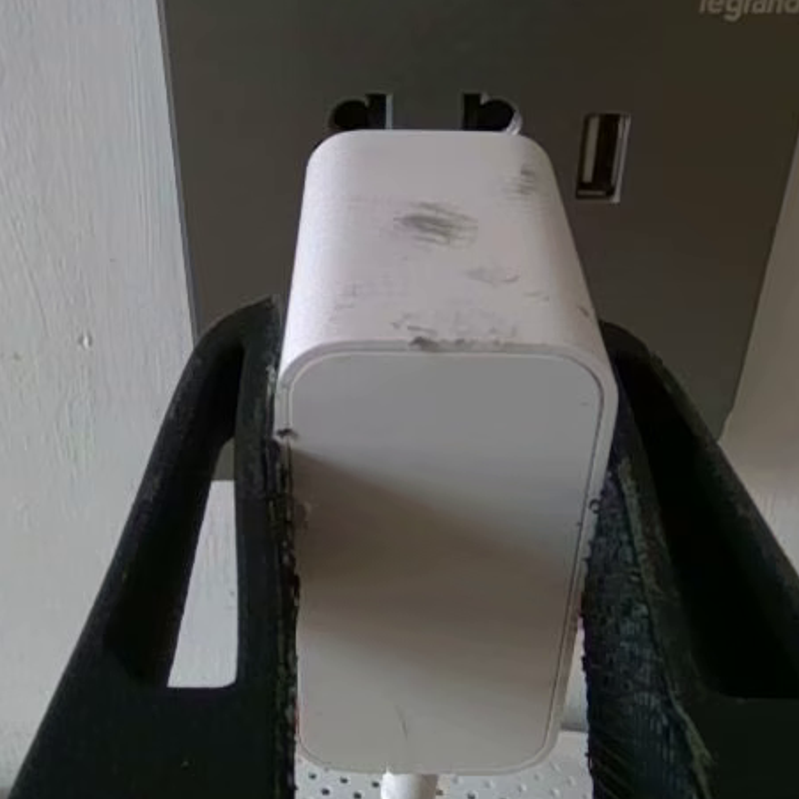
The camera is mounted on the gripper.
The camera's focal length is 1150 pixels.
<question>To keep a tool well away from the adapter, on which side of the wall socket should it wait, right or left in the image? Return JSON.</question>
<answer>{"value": "right"}</answer>
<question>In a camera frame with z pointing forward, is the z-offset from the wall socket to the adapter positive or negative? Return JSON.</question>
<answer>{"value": "negative"}</answer>
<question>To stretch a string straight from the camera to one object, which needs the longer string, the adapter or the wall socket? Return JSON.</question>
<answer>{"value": "the wall socket"}</answer>
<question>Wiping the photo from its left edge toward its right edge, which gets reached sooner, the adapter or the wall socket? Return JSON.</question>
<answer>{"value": "the adapter"}</answer>
